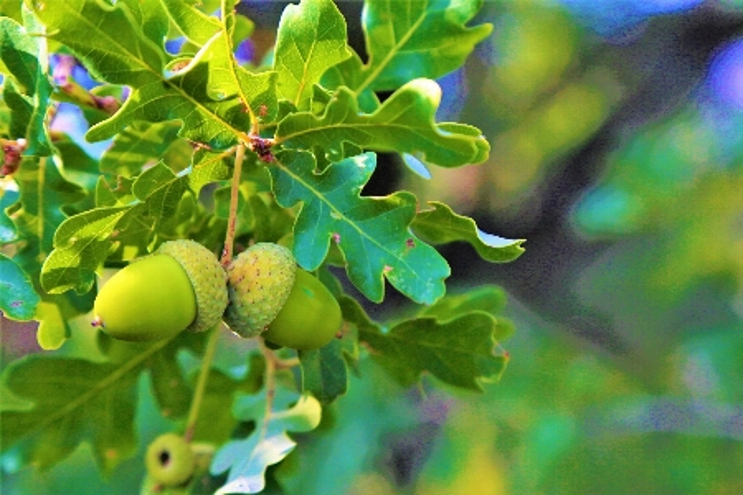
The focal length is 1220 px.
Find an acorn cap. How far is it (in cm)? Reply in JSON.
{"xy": [258, 287], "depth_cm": 24.6}
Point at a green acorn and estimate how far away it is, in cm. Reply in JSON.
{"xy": [164, 294], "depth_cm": 23.9}
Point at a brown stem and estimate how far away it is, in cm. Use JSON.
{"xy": [233, 207], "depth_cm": 25.1}
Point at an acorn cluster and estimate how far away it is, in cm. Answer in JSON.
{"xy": [218, 296], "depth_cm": 24.6}
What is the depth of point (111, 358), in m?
0.332
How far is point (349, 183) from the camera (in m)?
0.245
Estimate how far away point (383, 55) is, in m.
0.283
